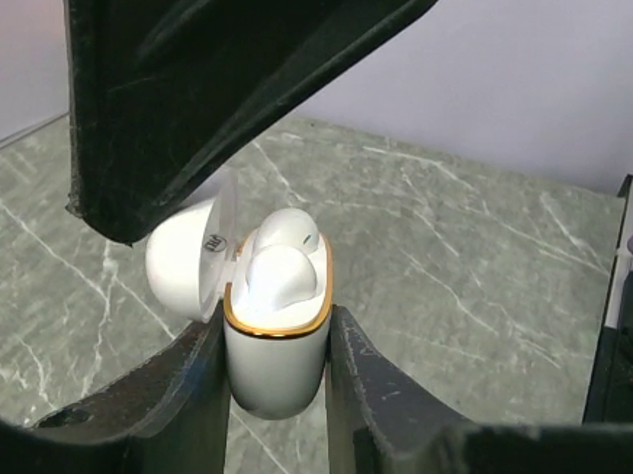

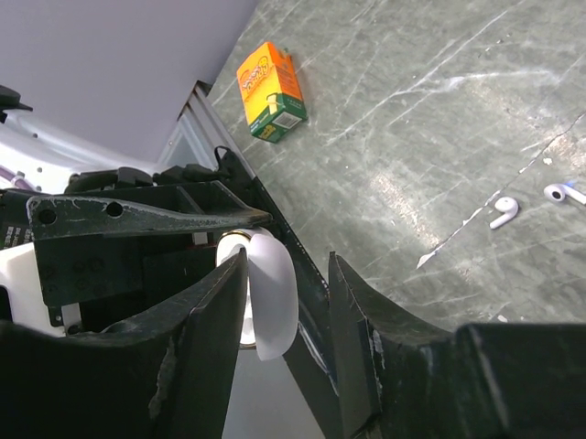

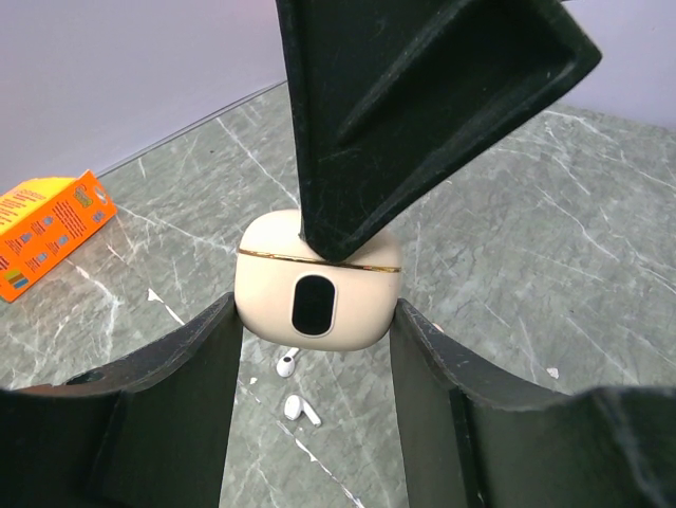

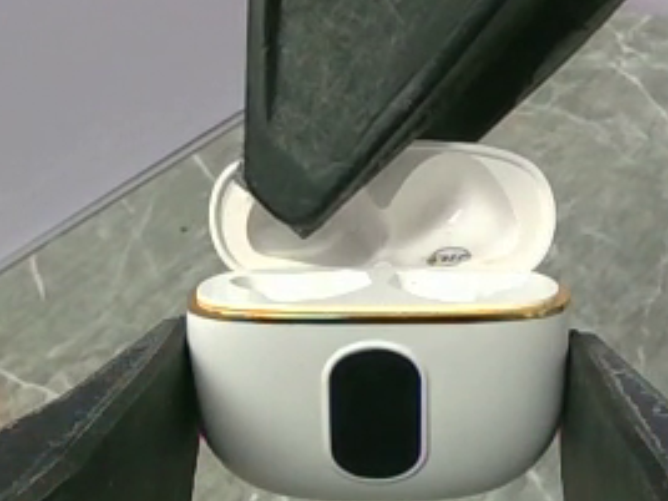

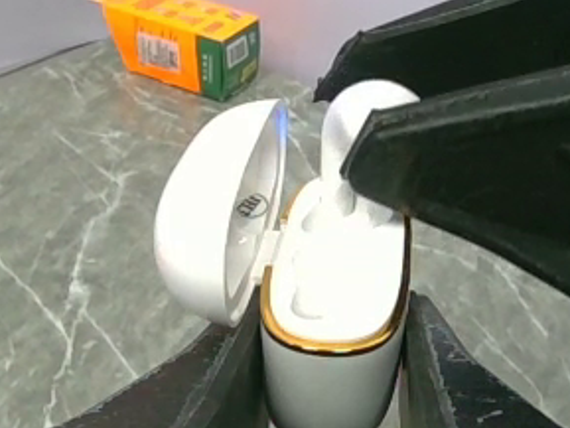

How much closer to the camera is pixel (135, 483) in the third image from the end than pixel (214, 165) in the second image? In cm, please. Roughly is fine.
57 cm
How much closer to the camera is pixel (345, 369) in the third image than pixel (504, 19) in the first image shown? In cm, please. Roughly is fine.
31 cm
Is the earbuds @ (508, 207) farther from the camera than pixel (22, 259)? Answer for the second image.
yes
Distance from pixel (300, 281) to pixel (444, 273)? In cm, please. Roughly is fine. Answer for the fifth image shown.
50 cm
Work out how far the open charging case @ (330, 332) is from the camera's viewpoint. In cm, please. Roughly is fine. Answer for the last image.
11 cm
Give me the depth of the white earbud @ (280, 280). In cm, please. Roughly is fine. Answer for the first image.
12 cm
